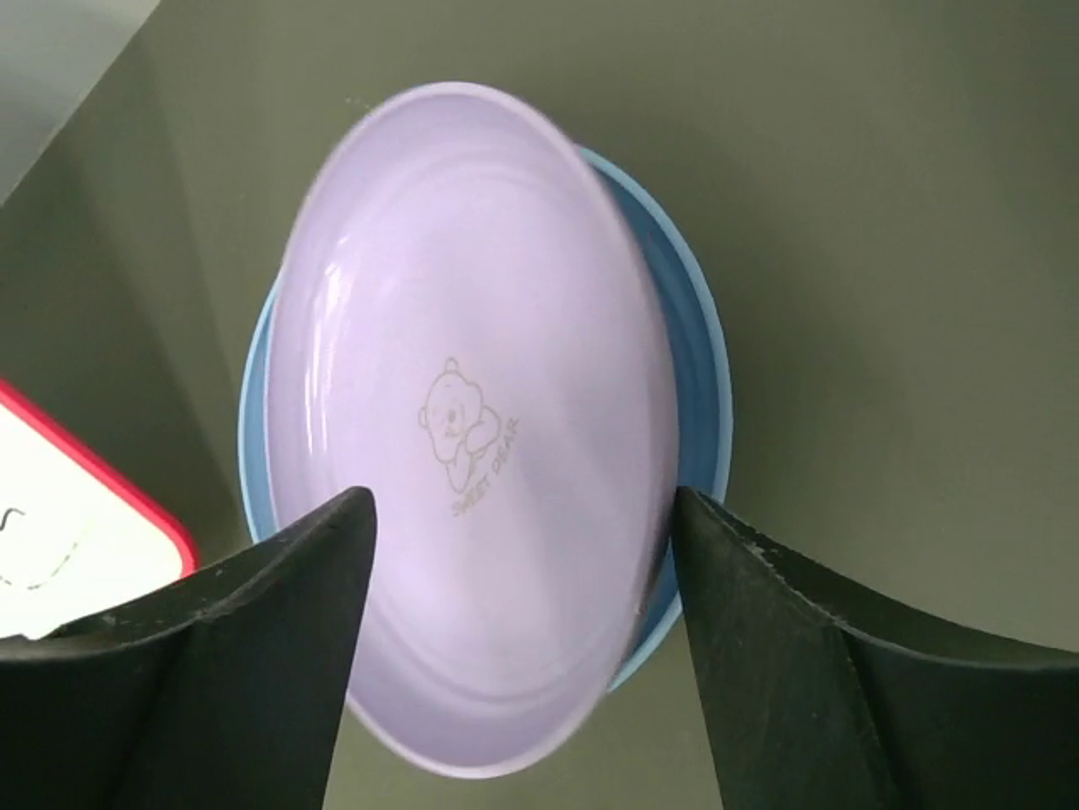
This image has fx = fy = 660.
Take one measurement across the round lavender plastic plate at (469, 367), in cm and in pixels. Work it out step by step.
Real span ≈ 18.7 cm
Edge pixels: (471, 85), (471, 775)
Apparent span = 775 - 85 = 690 px
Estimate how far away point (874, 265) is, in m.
0.181
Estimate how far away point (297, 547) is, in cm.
10.3
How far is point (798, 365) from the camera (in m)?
0.189
